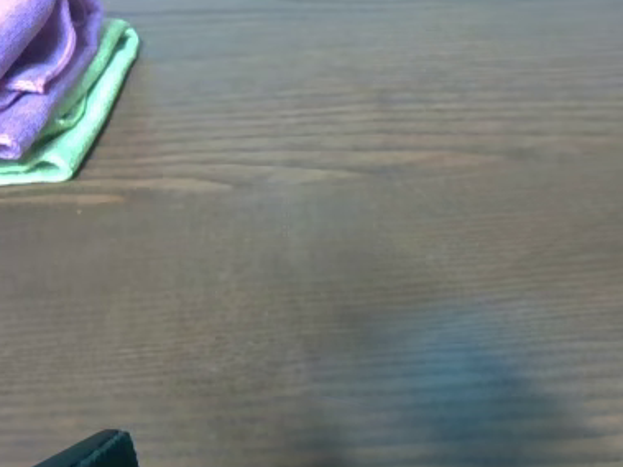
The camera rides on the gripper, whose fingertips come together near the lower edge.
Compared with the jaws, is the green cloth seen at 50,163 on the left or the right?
Left
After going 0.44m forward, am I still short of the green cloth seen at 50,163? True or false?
False
